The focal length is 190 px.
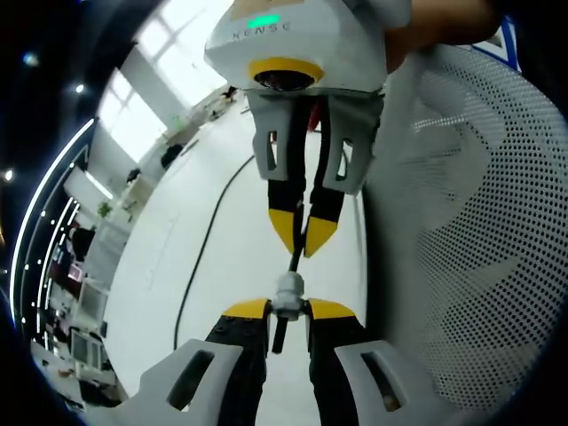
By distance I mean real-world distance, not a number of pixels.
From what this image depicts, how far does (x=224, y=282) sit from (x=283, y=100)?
11.90 inches

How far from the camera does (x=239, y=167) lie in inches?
20.82

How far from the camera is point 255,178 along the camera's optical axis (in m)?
0.449

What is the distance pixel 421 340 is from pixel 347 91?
0.787 ft

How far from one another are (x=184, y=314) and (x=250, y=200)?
0.291 meters

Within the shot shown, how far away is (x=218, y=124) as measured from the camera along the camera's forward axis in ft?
3.516

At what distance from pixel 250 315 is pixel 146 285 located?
573mm

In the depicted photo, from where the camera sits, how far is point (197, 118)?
1991 mm

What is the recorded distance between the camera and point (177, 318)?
30.7 cm

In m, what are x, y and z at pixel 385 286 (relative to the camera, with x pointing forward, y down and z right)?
(0.194, 0.086, 0.120)

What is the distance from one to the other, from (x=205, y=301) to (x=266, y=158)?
0.302 meters

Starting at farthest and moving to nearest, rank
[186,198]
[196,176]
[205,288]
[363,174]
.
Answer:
1. [196,176]
2. [186,198]
3. [205,288]
4. [363,174]

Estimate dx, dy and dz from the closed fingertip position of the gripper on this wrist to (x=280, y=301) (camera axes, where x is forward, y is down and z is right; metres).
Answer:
(-0.008, -0.006, -0.008)

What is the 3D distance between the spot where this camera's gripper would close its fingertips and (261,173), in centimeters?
9.1

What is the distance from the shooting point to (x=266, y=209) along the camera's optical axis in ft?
1.197

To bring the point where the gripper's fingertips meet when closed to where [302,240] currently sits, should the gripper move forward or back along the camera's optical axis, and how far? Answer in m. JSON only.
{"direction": "forward", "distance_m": 0.036}

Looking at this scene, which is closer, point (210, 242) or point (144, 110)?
point (210, 242)

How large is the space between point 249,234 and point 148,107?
10.120ft

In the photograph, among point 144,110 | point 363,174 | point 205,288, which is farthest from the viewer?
point 144,110

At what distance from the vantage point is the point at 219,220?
42.1 cm

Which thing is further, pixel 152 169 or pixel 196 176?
pixel 152 169

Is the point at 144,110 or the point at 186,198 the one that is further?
the point at 144,110

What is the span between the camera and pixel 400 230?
0.216 metres

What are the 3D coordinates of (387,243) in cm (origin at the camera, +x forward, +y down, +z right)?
(22.1, 3.7, 13.3)

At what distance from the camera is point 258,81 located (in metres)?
0.059

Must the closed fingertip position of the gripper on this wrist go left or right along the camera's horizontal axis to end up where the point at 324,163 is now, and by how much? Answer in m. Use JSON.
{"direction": "right", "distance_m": 0.020}

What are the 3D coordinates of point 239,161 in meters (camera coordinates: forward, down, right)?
(0.552, -0.166, -0.148)
